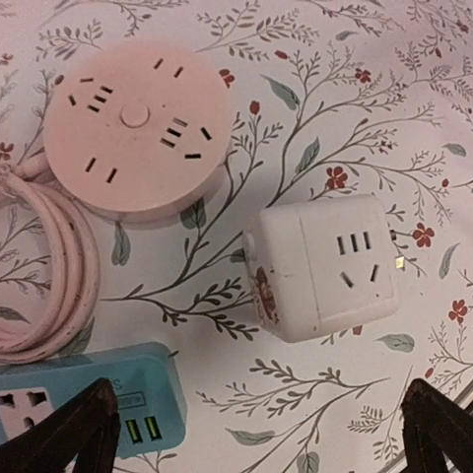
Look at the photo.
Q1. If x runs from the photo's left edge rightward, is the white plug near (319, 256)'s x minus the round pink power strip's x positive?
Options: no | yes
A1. yes

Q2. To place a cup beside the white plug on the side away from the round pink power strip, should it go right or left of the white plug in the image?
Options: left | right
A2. right

